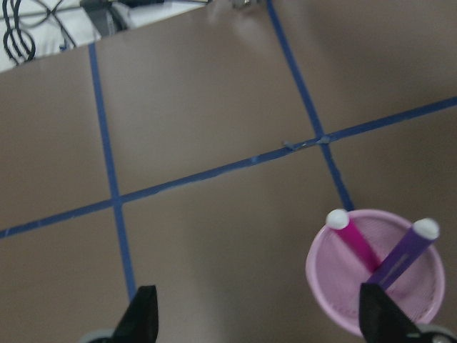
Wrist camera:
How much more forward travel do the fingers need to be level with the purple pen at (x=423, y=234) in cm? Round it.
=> 9
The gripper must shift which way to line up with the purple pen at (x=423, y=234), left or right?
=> right
